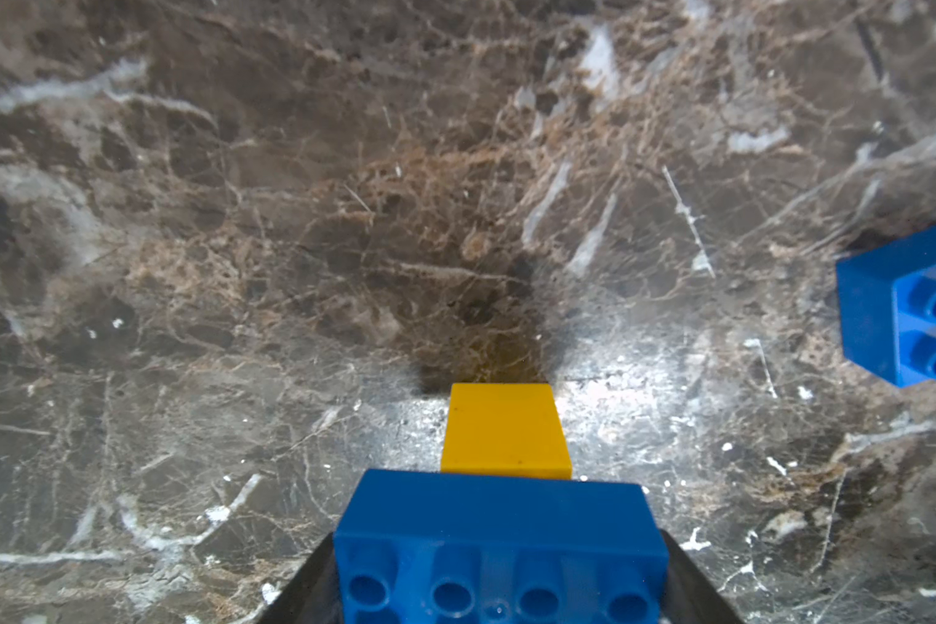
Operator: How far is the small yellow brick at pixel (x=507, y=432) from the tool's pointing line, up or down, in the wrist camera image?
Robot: Up 1.5 centimetres
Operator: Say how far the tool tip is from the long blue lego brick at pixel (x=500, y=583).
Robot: 1.5 centimetres
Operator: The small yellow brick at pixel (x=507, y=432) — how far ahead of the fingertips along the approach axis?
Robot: 2.3 centimetres
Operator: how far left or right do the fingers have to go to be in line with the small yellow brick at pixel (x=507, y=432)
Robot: Right 0.3 centimetres
